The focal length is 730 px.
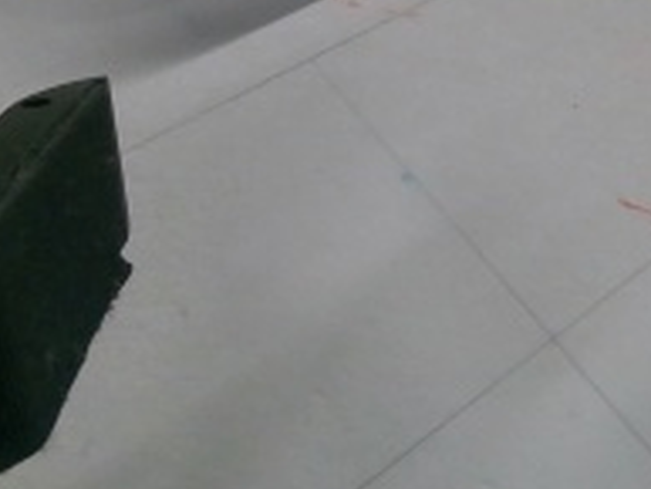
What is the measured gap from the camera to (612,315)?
0.159m

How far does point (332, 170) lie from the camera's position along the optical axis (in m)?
0.173

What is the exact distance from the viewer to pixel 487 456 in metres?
0.145

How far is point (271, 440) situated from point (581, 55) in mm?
128

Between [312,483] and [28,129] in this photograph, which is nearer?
[28,129]

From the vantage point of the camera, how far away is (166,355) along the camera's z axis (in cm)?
15.2

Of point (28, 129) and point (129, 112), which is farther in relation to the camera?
point (129, 112)

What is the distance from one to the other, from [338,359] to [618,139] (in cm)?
9.1

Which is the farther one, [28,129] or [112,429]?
[112,429]

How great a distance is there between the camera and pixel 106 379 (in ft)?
0.491

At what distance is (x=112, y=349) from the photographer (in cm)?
15.2

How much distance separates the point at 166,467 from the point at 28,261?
0.248ft

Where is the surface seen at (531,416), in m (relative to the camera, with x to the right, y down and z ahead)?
(0.042, 0.035, 0.149)

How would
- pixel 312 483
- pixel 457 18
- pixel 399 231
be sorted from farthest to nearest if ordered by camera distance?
pixel 457 18 → pixel 399 231 → pixel 312 483

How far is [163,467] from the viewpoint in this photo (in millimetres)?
142

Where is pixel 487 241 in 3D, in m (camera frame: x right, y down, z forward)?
(0.037, -0.001, 0.166)

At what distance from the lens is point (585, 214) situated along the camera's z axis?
170mm

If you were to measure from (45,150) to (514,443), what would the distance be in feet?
0.348

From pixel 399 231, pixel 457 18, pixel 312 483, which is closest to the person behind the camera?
pixel 312 483

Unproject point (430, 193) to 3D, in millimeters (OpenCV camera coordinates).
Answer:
(25, -12, 171)

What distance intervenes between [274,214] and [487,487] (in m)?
0.073

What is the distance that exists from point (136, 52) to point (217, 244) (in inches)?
2.33

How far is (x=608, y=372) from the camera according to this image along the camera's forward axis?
15.3 centimetres
